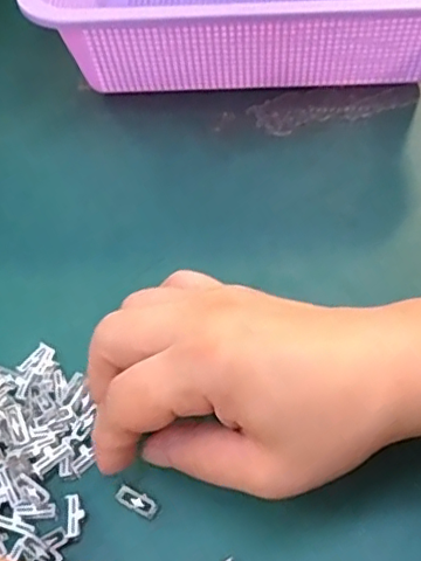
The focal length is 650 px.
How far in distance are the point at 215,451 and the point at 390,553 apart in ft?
0.26

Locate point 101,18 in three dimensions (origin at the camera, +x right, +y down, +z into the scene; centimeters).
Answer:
(-5.9, -14.2, 34.9)

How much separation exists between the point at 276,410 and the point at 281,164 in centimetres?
19.4

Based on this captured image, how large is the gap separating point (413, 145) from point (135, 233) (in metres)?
0.17

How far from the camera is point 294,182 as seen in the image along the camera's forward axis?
0.36 meters

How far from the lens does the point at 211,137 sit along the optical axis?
0.38 m

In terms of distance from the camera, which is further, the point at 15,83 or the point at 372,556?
the point at 15,83

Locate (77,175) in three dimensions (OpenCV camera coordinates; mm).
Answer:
(-75, -59, 367)

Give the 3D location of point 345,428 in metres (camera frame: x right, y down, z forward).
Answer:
(0.043, 0.048, 0.208)

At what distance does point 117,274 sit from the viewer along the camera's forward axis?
32.5cm

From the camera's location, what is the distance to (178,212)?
34.9cm

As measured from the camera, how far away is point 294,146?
0.38 m

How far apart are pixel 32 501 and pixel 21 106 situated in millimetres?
255

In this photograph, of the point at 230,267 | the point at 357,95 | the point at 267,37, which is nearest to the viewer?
the point at 230,267

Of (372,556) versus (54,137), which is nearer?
(372,556)

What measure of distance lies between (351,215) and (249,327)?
0.486 ft

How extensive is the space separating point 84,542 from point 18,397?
2.71 inches

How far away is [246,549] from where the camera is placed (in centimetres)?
24.4

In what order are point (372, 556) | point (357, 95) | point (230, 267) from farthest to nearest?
1. point (357, 95)
2. point (230, 267)
3. point (372, 556)

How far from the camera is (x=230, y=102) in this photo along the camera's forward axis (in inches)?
15.81

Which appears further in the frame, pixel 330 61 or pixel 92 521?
pixel 330 61

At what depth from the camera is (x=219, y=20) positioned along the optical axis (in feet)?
1.12

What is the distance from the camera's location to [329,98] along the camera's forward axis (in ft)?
1.30
